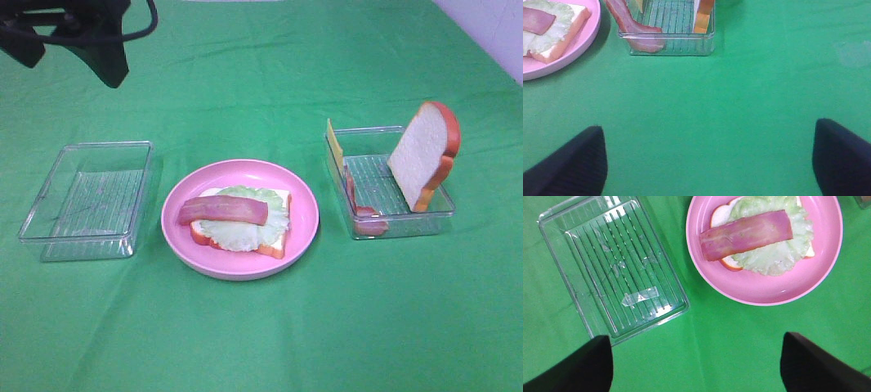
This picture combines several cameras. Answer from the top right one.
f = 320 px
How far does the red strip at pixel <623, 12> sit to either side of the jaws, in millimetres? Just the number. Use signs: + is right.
-107
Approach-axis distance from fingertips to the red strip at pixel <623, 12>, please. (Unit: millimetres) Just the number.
336
